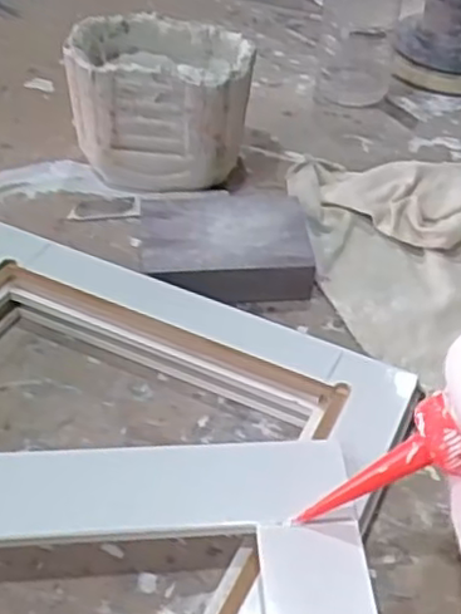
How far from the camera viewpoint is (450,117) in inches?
24.43

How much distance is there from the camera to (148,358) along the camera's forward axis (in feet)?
1.349

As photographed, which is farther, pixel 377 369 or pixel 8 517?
pixel 377 369

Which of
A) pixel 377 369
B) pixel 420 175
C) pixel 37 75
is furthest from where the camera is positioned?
pixel 37 75

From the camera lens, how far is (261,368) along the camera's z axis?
0.387 m

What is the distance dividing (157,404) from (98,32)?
0.269 m

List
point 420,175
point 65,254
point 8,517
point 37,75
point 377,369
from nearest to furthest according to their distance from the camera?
point 8,517
point 377,369
point 65,254
point 420,175
point 37,75

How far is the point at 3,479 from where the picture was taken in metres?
0.318

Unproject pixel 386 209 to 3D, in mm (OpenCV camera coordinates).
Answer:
(97, -61, 486)

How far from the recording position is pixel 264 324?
411 mm

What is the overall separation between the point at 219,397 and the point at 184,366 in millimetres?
24

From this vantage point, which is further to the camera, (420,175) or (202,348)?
(420,175)

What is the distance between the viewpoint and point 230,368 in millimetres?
392

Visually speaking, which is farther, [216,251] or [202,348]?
[216,251]

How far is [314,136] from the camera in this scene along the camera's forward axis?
1.939ft

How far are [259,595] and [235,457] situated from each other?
0.058 meters

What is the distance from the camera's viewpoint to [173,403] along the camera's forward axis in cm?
39.9

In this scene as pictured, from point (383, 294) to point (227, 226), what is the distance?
10.0cm

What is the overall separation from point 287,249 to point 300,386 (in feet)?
0.325

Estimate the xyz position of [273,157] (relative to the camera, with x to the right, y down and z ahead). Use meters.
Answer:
(0.031, -0.108, 0.571)

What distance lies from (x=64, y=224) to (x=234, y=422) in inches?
7.42

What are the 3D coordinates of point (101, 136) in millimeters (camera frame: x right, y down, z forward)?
(-81, -108, 504)

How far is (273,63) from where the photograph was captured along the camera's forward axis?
67.9 centimetres
